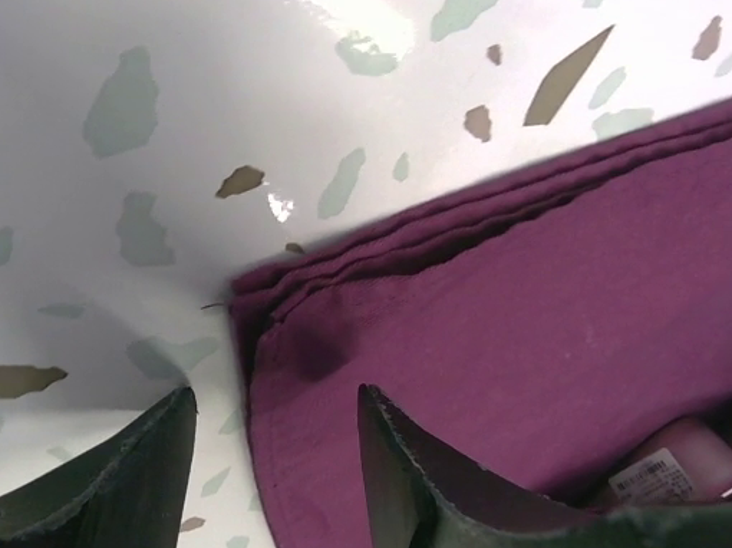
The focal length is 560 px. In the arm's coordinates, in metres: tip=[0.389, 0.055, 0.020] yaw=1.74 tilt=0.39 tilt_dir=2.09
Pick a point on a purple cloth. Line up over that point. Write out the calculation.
Purple cloth: at (546, 312)
Going straight down, the gripper lands at: (269, 375)
Error right in the picture ≈ 0.097 m
Error up in the picture ≈ -0.009 m (as if seen from straight overhead; perspective puts the point's pixel above the landing spot)
Picture right, in the arm's axes = (cos(yaw), sin(yaw)) = (cos(1.74), sin(1.74)) = (-0.168, 0.986)
Picture up, in the arm's axes = (-sin(yaw), cos(yaw)) = (-0.986, -0.168)
Move = error right × picture right + error up × picture up = 0.097 × (-0.168, 0.986) + (-0.009) × (-0.986, -0.168) = (-0.007, 0.097) m
Goal = tip + move = (0.389, 0.055) + (-0.007, 0.097) = (0.382, 0.152) m
Length of the move = √((-0.007)² + 0.097²) = 0.097 m
Lined up before moving (within 0.02 m)? 0.097 ≥ 0.02, so no
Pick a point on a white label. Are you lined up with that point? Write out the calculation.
White label: at (658, 479)
Going straight down, the gripper lands at: (269, 375)
Error right in the picture ≈ 0.226 m
Error up in the picture ≈ -0.169 m
Picture right, in the arm's axes = (cos(yaw), sin(yaw)) = (cos(1.74), sin(1.74)) = (-0.168, 0.986)
Picture up, in the arm's axes = (-sin(yaw), cos(yaw)) = (-0.986, -0.168)
Move = error right × picture right + error up × picture up = 0.226 × (-0.168, 0.986) + (-0.169) × (-0.986, -0.168) = (0.129, 0.251) m
Goal = tip + move = (0.389, 0.055) + (0.129, 0.251) = (0.518, 0.306) m
Length of the move = √(0.129² + 0.251²) = 0.282 m
Lined up (within 0.02 m)? 0.282 ≥ 0.02, so no
